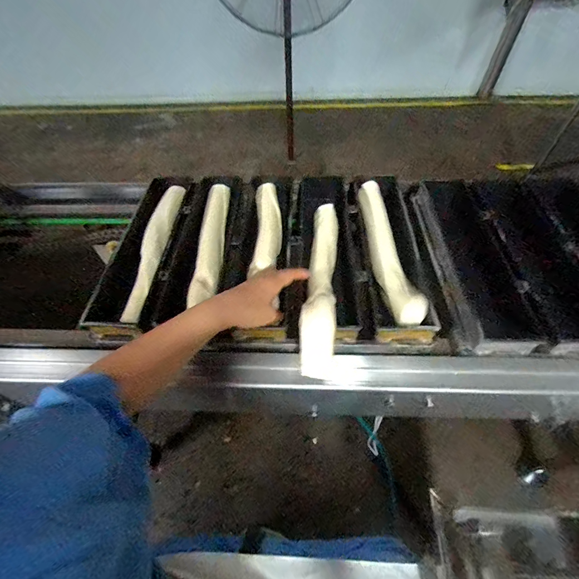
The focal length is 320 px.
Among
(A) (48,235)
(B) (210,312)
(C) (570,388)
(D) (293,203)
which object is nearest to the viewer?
(B) (210,312)

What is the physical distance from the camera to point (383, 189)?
69.4 centimetres

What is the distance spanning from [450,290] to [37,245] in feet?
3.214

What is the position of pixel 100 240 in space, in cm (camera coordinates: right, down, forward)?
(-50.9, -13.1, 86.2)

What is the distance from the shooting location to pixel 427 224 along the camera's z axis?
63.7 centimetres

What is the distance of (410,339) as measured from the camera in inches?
18.97

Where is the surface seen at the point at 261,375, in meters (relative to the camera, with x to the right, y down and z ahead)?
(-0.046, 0.141, 0.524)

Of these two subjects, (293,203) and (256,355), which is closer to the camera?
(256,355)

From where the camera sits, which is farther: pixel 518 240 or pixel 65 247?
pixel 65 247

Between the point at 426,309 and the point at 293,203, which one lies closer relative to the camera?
the point at 426,309

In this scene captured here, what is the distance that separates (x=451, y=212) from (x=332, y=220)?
0.237 metres

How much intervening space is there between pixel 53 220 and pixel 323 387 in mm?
746

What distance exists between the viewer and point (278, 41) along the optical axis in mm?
1677

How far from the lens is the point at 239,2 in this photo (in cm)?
140.2

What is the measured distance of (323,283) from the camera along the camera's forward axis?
0.520m

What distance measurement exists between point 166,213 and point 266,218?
8.07 inches

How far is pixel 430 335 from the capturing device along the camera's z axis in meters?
0.477

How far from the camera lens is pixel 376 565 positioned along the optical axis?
1.730 feet

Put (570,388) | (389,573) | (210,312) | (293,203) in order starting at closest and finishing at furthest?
(210,312)
(570,388)
(389,573)
(293,203)

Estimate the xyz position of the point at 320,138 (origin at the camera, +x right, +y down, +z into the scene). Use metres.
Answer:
(0.183, -0.893, 1.899)

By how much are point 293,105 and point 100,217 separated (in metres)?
1.573

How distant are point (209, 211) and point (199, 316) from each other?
0.305 meters

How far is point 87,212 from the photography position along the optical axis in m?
0.765
